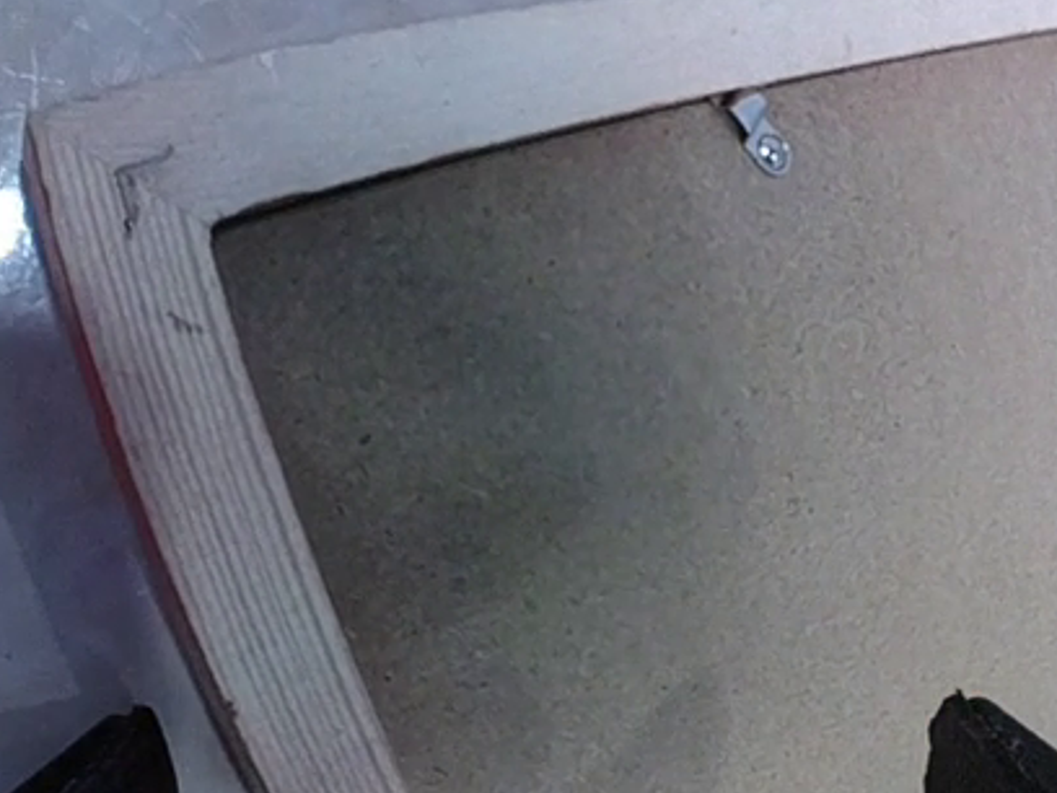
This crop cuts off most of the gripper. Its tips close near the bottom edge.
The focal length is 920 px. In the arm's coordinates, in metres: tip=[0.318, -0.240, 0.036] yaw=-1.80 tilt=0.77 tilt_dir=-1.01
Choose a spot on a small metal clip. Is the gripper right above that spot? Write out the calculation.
Small metal clip: at (770, 149)
Going straight down, the gripper lands at: (458, 721)
Error right in the picture ≈ 0.059 m
Error up in the picture ≈ 0.081 m
Picture right, in the arm's axes = (cos(yaw), sin(yaw)) = (cos(-1.80), sin(-1.80)) = (-0.227, -0.974)
Picture up, in the arm's axes = (-sin(yaw), cos(yaw)) = (0.974, -0.227)
Move = error right × picture right + error up × picture up = 0.059 × (-0.227, -0.974) + 0.081 × (0.974, -0.227) = (0.066, -0.076) m
Goal = tip + move = (0.318, -0.240) + (0.066, -0.076) = (0.384, -0.316) m
Distance to move = √(0.066² + (-0.076)²) = 0.101 m
Lined up (within 0.02 m)? 0.101 ≥ 0.02, so no
